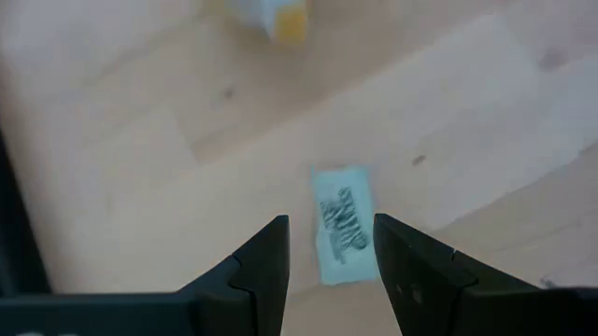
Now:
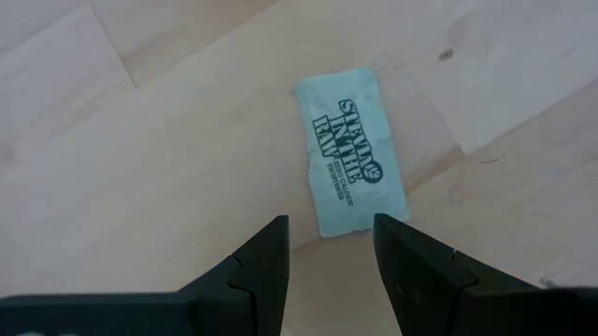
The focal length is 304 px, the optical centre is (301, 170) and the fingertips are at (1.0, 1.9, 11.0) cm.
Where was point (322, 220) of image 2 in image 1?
[324, 273]
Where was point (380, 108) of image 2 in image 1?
[369, 196]
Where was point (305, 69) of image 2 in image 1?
[316, 166]
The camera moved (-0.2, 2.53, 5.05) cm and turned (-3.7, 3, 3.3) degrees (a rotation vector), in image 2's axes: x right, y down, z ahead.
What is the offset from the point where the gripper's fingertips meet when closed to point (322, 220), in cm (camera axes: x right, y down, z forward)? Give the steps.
Same point in image 1: (324, 273)
Lens distortion: small
Without the rotation = (324, 273) rotated by (3.7, -3, -3.3) degrees = (313, 250)
Parallax in y = 250 - 220 = 30 px
Pixels from centre = 250 - 170 = 80 px
Depth = (focal length · move down - pixels from centre · move ahead) / parallax = (304 · 2.53 - 80 · 5.05) / 30 = (769.12 - 404) / 30 = 365.12 / 30 = 12.2 cm
Right of the camera = (x - centre x) · depth / focal length = (322 - 301) · 12.2 / 304 = 0.8 cm
Down from the camera = (y - centre y) · depth / focal length = (220 - 170) · 12.2 / 304 = 2.0 cm
From the fingertips = (right, down, depth) - fingertips = (0.8, 2.0, 12.2) - (1.0, 1.9, 11.0) = (-0.2, 0.1, 1.2) cm
Between the fingers? maybe
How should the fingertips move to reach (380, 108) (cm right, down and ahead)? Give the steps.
Same point in image 1: (369, 196)
Lens distortion: small
Without the rotation = (369, 196) rotated by (3.7, -3, -3.3) degrees = (353, 173)
Parallax in y = 173 - 108 = 65 px
Pixels from centre = 173 - 170 = 3 px
Depth = (focal length · move down - pixels from centre · move ahead) / parallax = (304 · 2.53 - 3 · 5.05) / 65 = (769.12 - 15.15) / 65 = 753.97 / 65 = 11.6 cm
Right of the camera = (x - centre x) · depth / focal length = (380 - 301) · 11.6 / 304 = 3.0 cm
Down from the camera = (y - centre y) · depth / focal length = (108 - 170) · 11.6 / 304 = -2.4 cm
From the fingertips = (right, down, depth) - fingertips = (3.0, -2.4, 11.6) - (1.0, 1.9, 11.0) = (2.0, -4.3, 0.6) cm
Between the fingers? no
